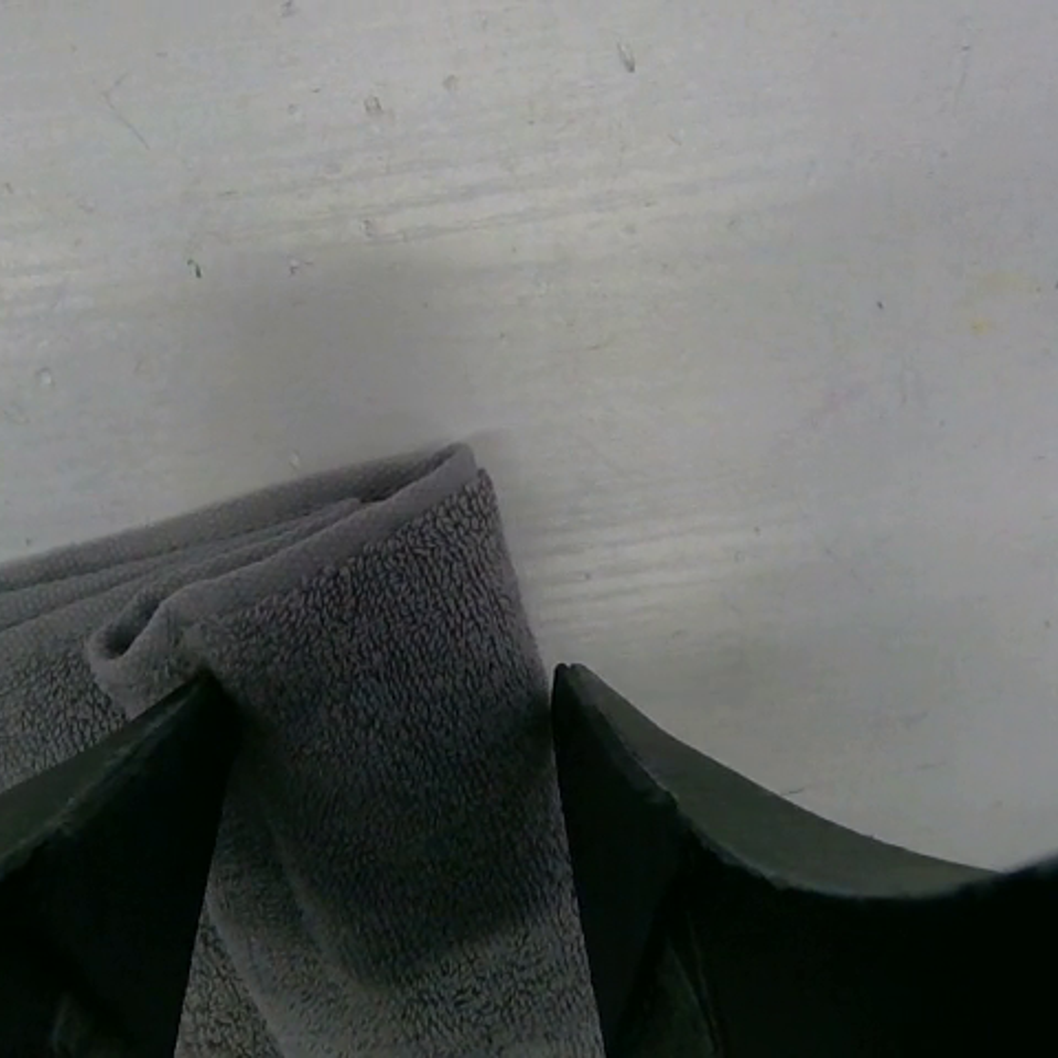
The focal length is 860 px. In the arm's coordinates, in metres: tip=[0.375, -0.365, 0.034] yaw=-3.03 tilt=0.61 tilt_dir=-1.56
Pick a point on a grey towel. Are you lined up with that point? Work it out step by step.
Grey towel: at (391, 913)
Where the gripper would land if it went straight down: (394, 677)
Offset right in the image ≈ -0.001 m
Offset up in the image ≈ -0.042 m
Image right, in the arm's axes = (cos(yaw), sin(yaw)) = (cos(-3.03), sin(-3.03)) = (-0.994, -0.111)
Image up, in the arm's axes = (-sin(yaw), cos(yaw)) = (0.111, -0.994)
Move = offset right × image right + offset up × image up = -0.001 × (-0.994, -0.111) + (-0.042) × (0.111, -0.994) = (-0.004, 0.042) m
Goal = tip + move = (0.375, -0.365) + (-0.004, 0.042) = (0.371, -0.323) m
Distance to move = √((-0.004)² + 0.042²) = 0.042 m
Lined up (within 0.02 m)? 0.042 ≥ 0.02, so no
